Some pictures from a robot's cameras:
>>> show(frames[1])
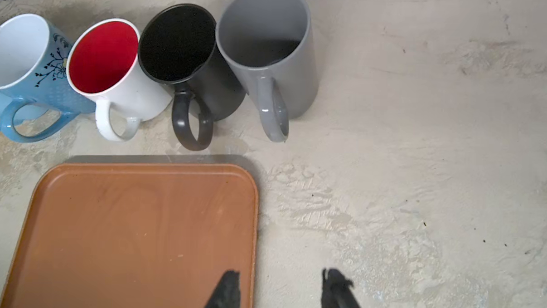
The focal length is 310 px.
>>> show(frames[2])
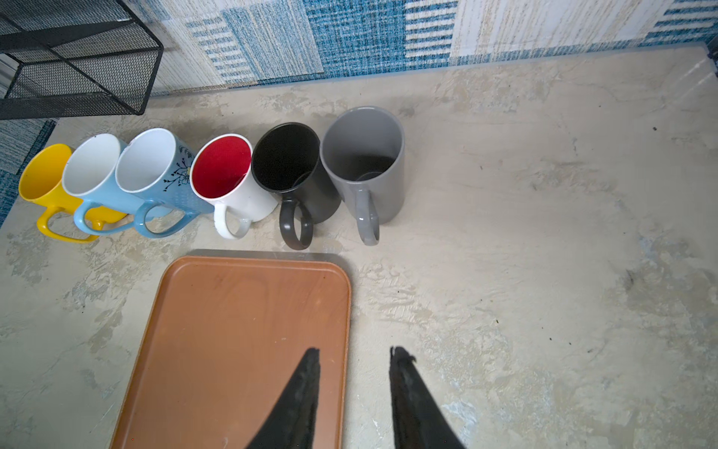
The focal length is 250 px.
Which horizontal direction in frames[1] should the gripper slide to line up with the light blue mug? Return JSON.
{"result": "left"}
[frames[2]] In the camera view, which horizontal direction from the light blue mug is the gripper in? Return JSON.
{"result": "right"}
